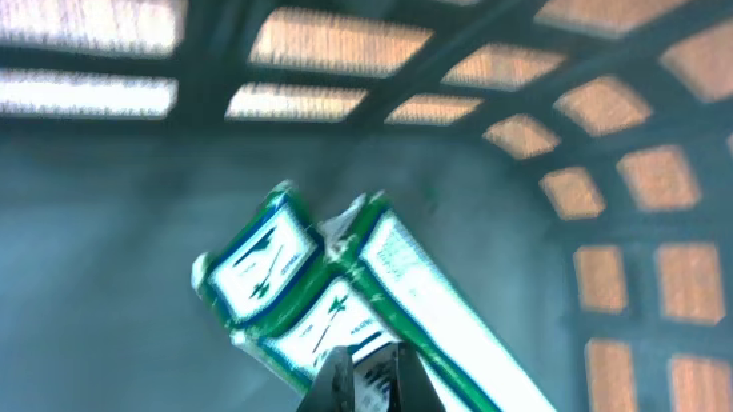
In this picture, how far from the camera is the spot at (293,408)? Answer: Roughly 106mm
In this picture, how far from the camera is the spot at (32,202)? Answer: Roughly 85mm
In this picture, how far from the camera is the spot at (493,120)? Answer: Roughly 107mm
In this picture, how far from the camera is the spot at (128,48)? Answer: Roughly 58mm
In this picture, how far from the camera is the spot at (531,147)? Answer: Roughly 115mm
In this picture, how far from the camera is the spot at (105,340)? Answer: Roughly 90mm
